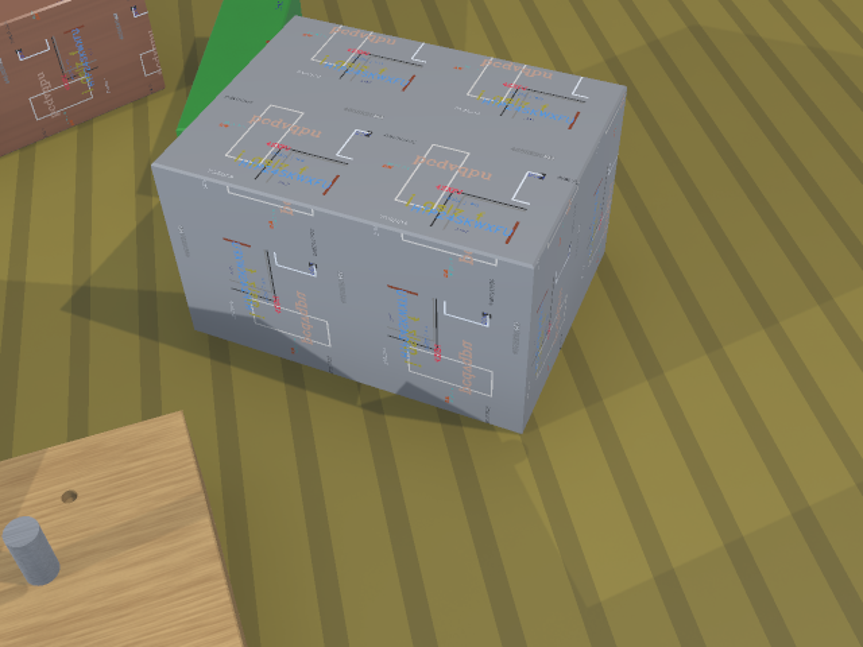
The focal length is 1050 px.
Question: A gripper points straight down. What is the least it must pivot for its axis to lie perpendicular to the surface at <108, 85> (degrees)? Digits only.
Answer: 90

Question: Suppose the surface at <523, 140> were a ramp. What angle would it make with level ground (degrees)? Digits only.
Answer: 0

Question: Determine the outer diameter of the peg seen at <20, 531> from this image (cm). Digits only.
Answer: 1

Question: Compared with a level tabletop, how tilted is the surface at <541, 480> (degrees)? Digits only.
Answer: 0

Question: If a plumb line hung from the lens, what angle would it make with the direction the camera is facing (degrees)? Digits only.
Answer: 43

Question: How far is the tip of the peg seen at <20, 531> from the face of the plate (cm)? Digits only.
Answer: 2

